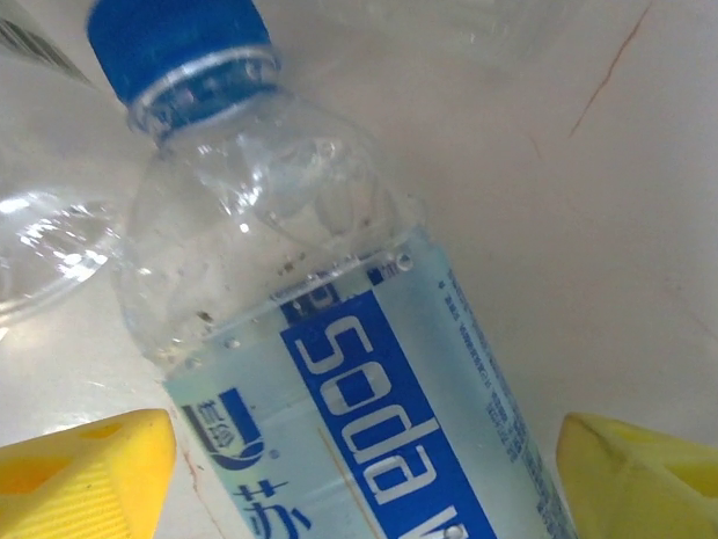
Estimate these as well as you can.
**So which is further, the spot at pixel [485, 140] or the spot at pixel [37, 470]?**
The spot at pixel [485, 140].

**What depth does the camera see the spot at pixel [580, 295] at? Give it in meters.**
0.119 m.

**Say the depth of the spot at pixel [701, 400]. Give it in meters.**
0.121 m.

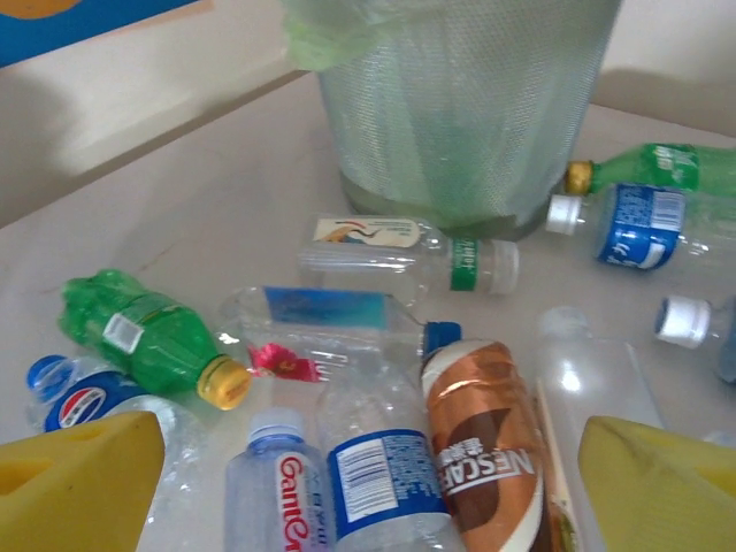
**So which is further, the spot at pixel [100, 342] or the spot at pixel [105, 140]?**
The spot at pixel [105, 140].

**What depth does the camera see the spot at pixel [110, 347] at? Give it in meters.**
0.297 m.

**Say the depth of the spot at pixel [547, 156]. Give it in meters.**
0.343 m.

